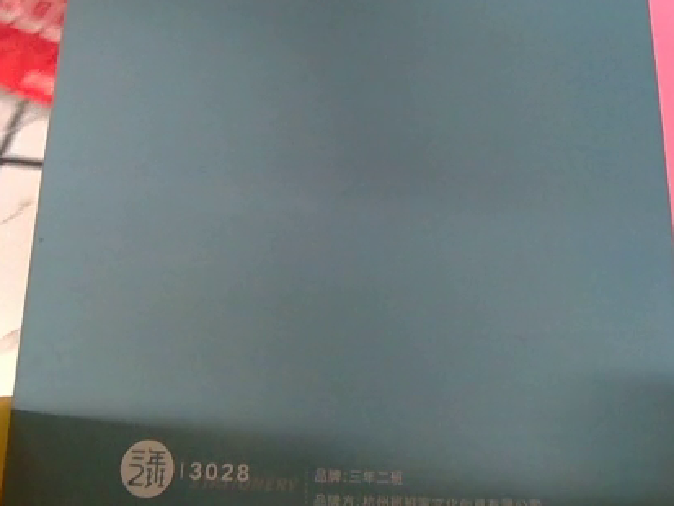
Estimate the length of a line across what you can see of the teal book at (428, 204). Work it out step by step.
True span ≈ 9.1 cm
Endpoints: (39, 204), (666, 204)
Span in pixels = 666 − 39 = 627 px
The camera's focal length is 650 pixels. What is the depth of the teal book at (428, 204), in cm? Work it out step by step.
Distance = focal length × true span ÷ span in pixels = 650 × 9.1 ÷ 627 = 9.4 cm
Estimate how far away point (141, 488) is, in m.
0.084
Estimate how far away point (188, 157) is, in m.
0.096
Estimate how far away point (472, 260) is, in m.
0.091
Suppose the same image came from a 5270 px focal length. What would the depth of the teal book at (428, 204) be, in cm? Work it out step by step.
Distance = focal length × true span ÷ span in pixels = 5270 × 9.1 ÷ 627 = 76.5 cm
